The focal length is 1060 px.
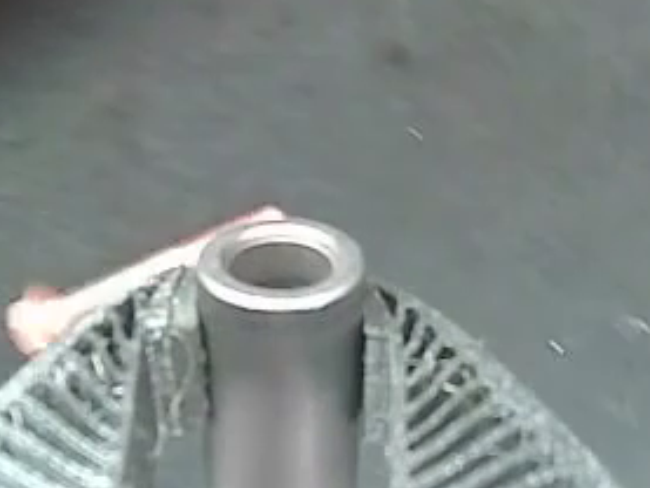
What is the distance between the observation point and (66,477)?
0.314ft

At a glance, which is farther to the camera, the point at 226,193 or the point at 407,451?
the point at 226,193

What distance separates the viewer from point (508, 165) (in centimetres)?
26.0

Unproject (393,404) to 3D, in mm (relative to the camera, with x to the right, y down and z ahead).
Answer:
(7, 16, 110)

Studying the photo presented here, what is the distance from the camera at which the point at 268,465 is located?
12.4cm

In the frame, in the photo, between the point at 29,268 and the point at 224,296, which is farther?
the point at 29,268

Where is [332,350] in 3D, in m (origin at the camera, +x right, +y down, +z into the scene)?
(0.001, 0.012, 0.118)

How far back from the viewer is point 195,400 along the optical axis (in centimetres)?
12.2

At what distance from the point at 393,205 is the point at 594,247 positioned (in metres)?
0.049

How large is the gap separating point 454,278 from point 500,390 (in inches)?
6.24

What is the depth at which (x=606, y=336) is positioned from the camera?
25.9 cm

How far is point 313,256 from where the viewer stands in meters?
0.125

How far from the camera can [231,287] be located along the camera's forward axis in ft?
0.380

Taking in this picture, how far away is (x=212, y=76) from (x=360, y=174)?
4.6cm

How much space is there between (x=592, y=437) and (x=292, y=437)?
15.8cm

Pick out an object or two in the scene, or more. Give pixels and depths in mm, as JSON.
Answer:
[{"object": "sleeve", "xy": [280, 411], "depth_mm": 120}]

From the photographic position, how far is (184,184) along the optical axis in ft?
0.911
